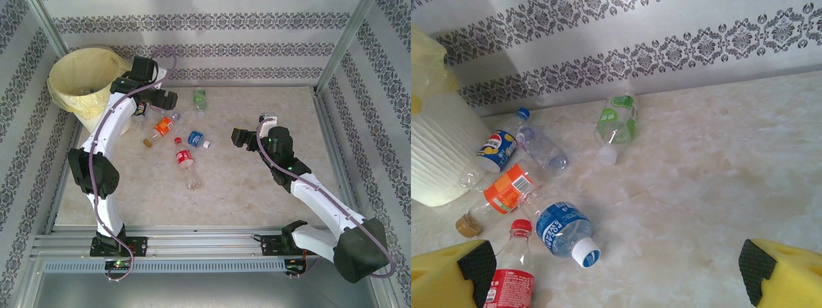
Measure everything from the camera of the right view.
Right or left: which way to slide the gripper toward the blue-label bottle seen at (565, 229)?
(A) right
(B) left
Answer:
(B) left
Determine the axial distance between the fingertips and the green-label bottle seen at (616, 122).
(A) 13 centimetres
(B) 8 centimetres
(C) 35 centimetres
(D) 21 centimetres
Answer:
(C) 35 centimetres
How far forward along the gripper's axis does the blue-label bottle seen at (565, 229) sit relative to the gripper's fingertips?
(A) 4 centimetres
(B) 18 centimetres
(C) 9 centimetres
Answer:
(B) 18 centimetres
